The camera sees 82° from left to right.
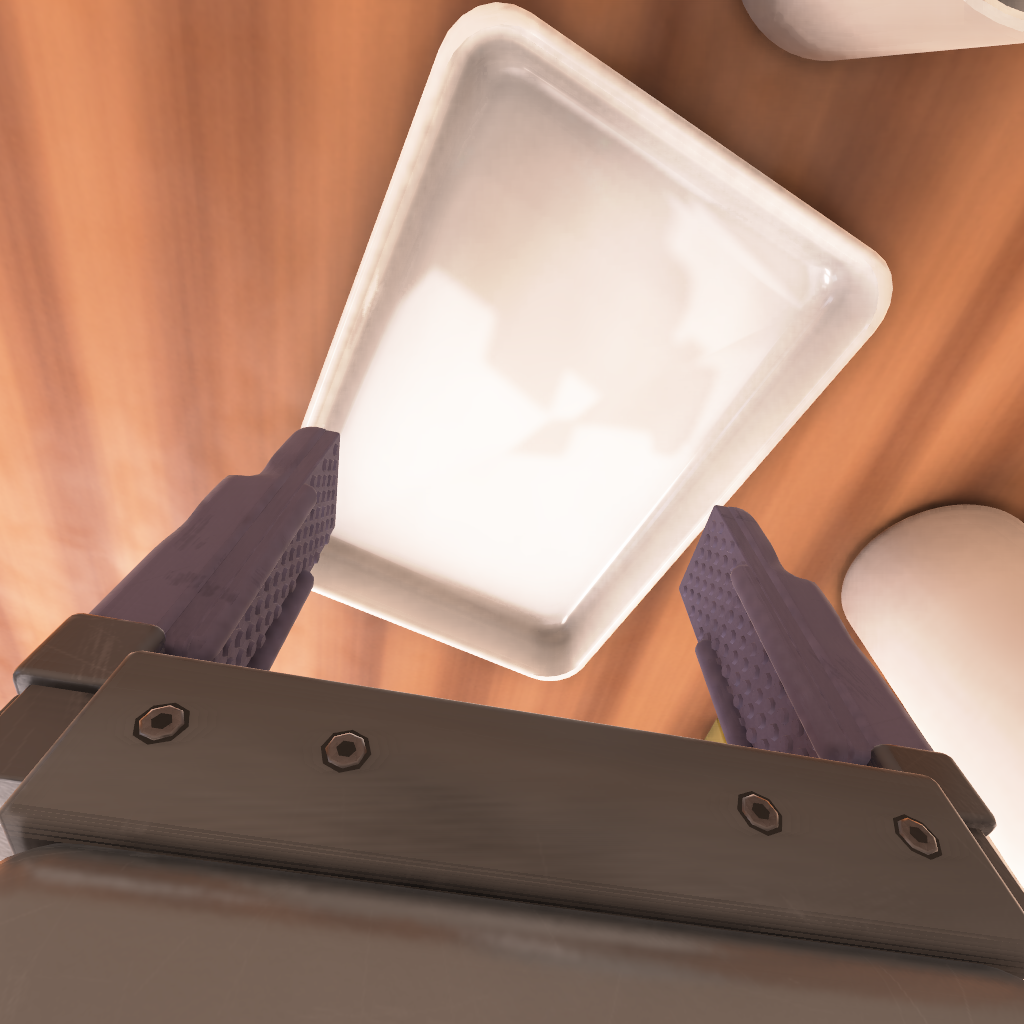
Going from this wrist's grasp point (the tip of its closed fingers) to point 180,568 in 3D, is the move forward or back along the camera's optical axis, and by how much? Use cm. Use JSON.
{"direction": "back", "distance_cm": 6.4}

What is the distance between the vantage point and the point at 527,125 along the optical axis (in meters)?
0.156

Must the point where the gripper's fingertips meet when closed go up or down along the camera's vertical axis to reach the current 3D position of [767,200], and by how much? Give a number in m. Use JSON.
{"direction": "up", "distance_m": 0.077}

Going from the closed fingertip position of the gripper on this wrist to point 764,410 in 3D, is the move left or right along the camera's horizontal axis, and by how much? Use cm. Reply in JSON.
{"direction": "right", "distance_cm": 7.7}

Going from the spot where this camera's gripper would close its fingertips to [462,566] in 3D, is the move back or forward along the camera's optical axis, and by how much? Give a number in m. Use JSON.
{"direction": "forward", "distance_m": 0.082}

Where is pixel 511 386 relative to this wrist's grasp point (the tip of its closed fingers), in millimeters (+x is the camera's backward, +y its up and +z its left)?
(-41, 42, 3)

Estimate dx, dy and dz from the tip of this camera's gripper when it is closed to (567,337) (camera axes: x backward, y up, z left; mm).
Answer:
(-32, 56, -15)

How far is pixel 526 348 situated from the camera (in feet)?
0.616

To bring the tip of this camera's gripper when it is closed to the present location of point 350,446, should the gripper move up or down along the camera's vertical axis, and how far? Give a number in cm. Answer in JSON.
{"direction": "up", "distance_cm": 2.4}

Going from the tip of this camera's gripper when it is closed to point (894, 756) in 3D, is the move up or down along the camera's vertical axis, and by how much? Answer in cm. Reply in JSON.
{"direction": "down", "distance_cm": 3.4}

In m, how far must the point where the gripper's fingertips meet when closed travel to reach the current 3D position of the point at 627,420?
0.067

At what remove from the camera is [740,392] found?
0.633 ft

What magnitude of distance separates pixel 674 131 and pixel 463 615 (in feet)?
0.576

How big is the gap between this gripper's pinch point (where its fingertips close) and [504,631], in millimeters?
102

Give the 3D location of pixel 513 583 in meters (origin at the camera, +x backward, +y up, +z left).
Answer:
(-0.240, -0.029, -0.001)

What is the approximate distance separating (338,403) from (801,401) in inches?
5.70

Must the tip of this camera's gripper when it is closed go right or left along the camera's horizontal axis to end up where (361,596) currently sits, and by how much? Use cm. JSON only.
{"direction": "left", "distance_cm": 5.9}

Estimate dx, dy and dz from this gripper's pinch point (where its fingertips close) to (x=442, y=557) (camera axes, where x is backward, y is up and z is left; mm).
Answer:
(-80, -17, 30)

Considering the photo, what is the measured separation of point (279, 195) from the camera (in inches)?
6.69

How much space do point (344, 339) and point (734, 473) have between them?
0.408 ft
